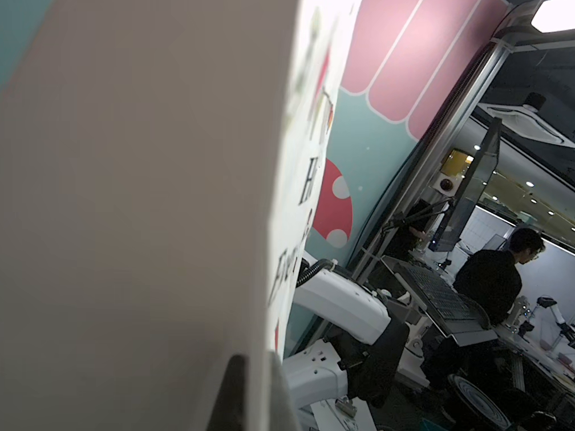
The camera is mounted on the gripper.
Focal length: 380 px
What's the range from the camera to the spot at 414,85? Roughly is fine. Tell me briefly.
Estimated at 76 centimetres.
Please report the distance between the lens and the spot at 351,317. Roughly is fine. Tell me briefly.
Maybe 54 centimetres.
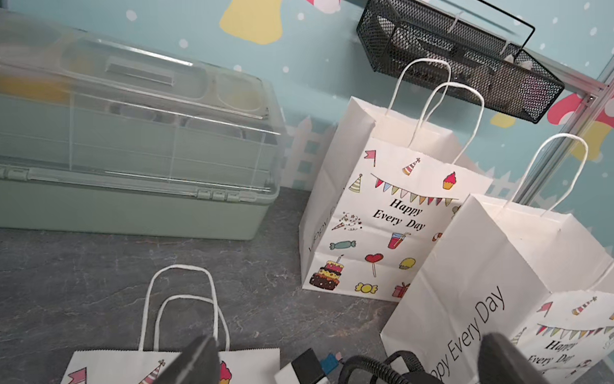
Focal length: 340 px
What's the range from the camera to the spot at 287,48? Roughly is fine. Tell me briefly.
Estimated at 64 centimetres.
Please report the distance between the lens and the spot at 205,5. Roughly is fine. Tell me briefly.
Maybe 58 centimetres.
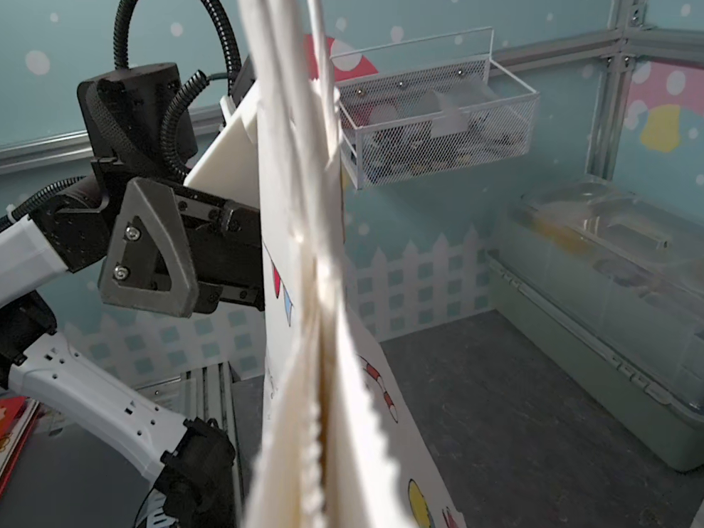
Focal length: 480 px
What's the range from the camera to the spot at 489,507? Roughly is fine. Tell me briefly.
Estimated at 60 centimetres.
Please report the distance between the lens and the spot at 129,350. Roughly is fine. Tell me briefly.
Maybe 81 centimetres.
